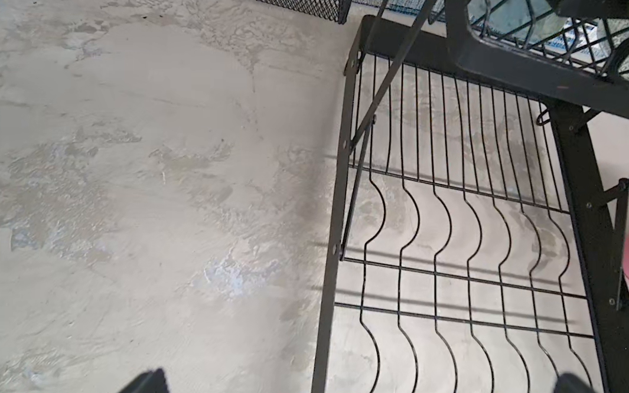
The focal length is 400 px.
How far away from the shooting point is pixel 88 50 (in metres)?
0.42

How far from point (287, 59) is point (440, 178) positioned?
0.711ft

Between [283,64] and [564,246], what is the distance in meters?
0.37

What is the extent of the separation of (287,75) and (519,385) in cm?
37.8

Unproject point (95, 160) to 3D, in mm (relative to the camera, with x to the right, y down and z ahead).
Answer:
(-192, -32, 377)

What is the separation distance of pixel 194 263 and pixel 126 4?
0.29m

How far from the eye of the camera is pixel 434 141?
0.45 m

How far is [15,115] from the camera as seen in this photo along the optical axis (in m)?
0.38

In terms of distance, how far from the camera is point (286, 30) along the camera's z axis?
0.48 m

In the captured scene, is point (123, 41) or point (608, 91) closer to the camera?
point (608, 91)

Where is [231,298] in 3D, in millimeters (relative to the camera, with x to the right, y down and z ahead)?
(-68, 79, 352)

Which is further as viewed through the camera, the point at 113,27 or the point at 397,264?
the point at 113,27

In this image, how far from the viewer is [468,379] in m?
0.35

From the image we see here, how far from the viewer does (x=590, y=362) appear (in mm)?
366

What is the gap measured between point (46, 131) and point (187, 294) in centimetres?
18.8

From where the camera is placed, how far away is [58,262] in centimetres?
34.1

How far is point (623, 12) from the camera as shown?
0.16 meters

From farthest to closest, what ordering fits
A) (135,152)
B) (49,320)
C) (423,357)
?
(135,152) > (423,357) > (49,320)

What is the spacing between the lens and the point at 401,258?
1.206 ft

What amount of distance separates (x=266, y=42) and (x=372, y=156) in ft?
0.60

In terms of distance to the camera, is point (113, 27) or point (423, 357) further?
point (113, 27)

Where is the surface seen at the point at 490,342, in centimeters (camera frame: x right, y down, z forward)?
(16.7, 12.7, 36.5)

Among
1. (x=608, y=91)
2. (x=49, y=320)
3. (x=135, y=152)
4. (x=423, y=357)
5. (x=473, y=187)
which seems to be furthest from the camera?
(x=473, y=187)
